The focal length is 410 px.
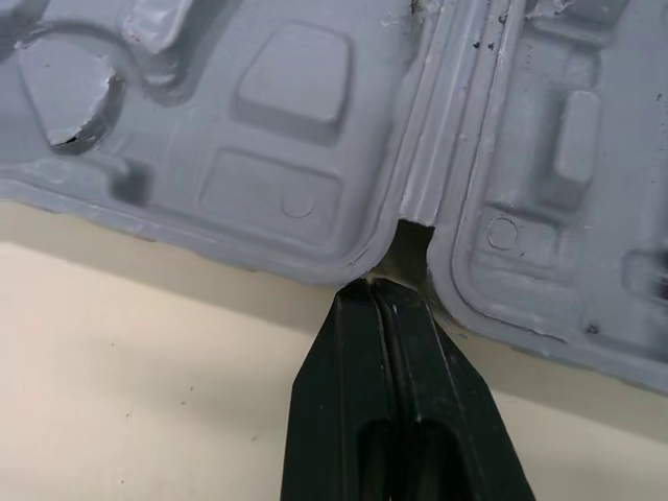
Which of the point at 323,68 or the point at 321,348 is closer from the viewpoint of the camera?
the point at 321,348

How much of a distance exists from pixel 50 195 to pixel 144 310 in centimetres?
3.3

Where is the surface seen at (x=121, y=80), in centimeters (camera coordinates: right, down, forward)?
(-5.4, -4.3, 10.2)

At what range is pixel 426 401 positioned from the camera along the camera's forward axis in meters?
0.058

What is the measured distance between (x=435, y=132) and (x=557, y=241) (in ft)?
0.137

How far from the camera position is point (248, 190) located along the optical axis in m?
0.101

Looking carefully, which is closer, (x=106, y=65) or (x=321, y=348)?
(x=321, y=348)

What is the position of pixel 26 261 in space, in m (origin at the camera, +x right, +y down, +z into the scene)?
(-0.077, 0.002, 0.101)

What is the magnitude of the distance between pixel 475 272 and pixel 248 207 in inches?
2.14

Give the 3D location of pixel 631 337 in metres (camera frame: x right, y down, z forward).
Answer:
(0.069, 0.020, 0.096)

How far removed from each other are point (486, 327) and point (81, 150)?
0.102m

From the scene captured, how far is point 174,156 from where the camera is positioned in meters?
0.101

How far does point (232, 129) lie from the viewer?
0.339 feet

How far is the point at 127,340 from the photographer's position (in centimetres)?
10.0

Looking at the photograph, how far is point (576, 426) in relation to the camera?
0.099 meters

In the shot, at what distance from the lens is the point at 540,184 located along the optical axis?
10.2 centimetres

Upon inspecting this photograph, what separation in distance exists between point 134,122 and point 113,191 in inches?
0.82

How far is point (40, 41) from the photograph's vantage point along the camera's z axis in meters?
0.103

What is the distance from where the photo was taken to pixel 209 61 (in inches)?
4.17

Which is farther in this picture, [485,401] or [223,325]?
[223,325]

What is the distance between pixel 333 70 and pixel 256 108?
0.022 m
